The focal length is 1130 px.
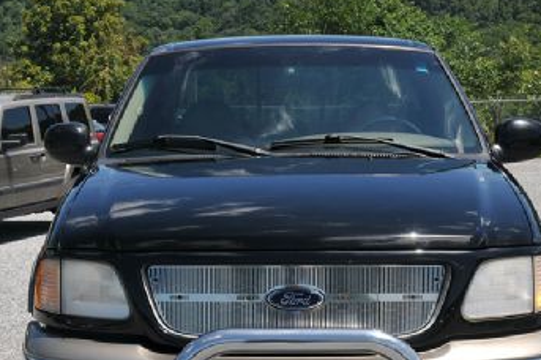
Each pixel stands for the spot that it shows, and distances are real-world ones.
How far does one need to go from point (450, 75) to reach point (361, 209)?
1763mm

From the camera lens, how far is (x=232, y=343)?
10.6ft

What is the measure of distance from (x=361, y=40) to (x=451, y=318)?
7.38 feet

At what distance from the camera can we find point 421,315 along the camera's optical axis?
11.5 ft

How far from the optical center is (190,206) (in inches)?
146

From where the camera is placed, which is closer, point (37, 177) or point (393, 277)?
point (393, 277)

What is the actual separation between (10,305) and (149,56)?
4103mm

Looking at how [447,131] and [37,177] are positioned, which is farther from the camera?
[37,177]

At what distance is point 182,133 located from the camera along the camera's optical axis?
4849 millimetres

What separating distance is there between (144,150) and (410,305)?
5.35 ft

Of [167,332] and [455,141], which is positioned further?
[455,141]

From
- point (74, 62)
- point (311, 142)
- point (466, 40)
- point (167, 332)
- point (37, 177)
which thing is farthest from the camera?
point (74, 62)

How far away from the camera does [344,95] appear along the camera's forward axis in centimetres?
497

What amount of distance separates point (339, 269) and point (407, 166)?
0.88 m

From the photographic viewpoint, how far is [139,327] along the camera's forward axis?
11.4 ft

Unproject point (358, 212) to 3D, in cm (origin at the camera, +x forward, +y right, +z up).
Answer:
(363, 28, -10)

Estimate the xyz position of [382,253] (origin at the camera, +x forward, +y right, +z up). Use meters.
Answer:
(3.48, 0.34, -0.23)

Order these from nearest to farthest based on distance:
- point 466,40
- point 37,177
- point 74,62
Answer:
1. point 37,177
2. point 466,40
3. point 74,62

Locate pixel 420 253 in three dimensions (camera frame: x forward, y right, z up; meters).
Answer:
(3.49, 0.46, -0.23)

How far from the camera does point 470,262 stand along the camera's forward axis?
11.6ft

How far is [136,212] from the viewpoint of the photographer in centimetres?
372

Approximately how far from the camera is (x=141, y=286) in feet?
11.5

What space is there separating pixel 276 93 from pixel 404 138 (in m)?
0.61
